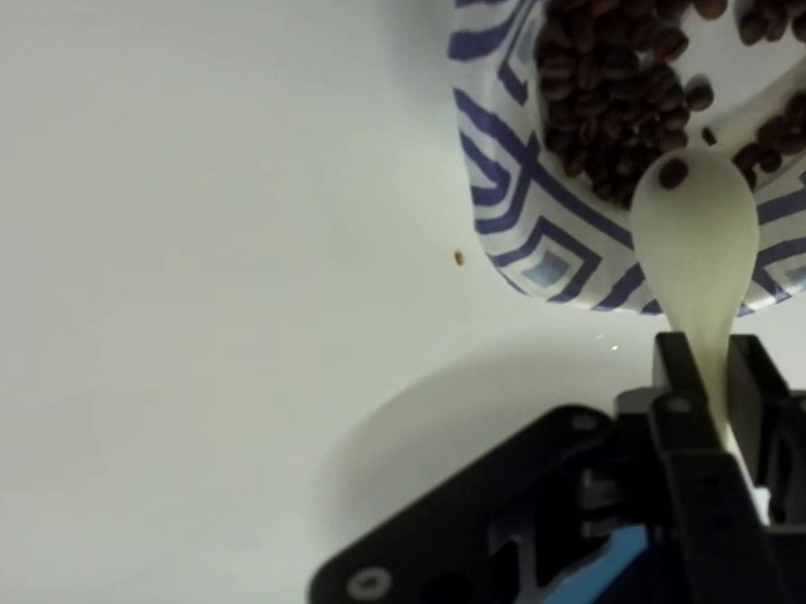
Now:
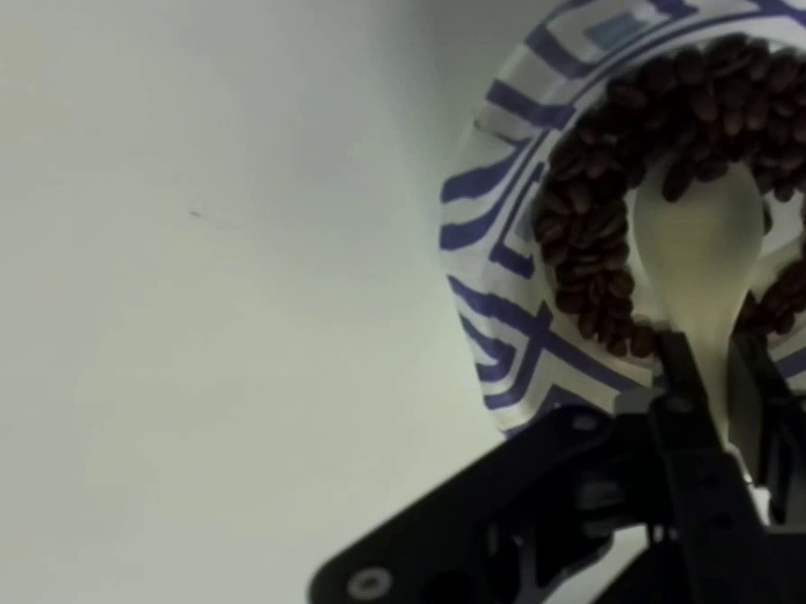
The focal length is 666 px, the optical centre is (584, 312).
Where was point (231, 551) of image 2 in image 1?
[82, 430]
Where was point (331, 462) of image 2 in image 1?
[135, 333]
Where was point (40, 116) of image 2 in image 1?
out of view
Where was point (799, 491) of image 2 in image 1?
on the gripper
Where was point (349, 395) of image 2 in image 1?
[117, 265]
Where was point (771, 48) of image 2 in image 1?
out of view
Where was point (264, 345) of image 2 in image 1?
out of view
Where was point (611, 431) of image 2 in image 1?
on the gripper
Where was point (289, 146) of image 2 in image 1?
out of view
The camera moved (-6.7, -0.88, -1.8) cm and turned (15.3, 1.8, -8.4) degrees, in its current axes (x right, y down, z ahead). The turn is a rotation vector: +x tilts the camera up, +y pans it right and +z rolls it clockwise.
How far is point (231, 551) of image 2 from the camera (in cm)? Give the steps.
Same point in image 1: (82, 430)
Lens distortion: small
With the camera's turn undone = (82, 430) rotated by (-15.3, -1.8, 8.4) degrees = (-18, 545)
Parallax in x = -18 - 231 = -249 px
Pixels from centre = -18 - 584 = -602 px
Depth = (focal length * move right - pixels from centre * move ahead) / parallax = (666 * (-6.7) - (-602) * (-1.8)) / (-249) = (-4462.2 - 1083.6) / (-249) = -5545.8 / (-249) = 22.3 cm
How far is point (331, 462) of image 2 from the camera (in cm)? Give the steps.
Same point in image 1: (135, 333)
Lens distortion: small
With the camera's turn undone = (135, 333) rotated by (-15.3, -1.8, 8.4) degrees = (77, 446)
Parallax in x = 77 - 331 = -254 px
Pixels from centre = 77 - 584 = -507 px
Depth = (focal length * move right - pixels from centre * move ahead) / parallax = (666 * (-6.7) - (-507) * (-1.8)) / (-254) = (-4462.2 - 912.6) / (-254) = -5374.8 / (-254) = 21.2 cm
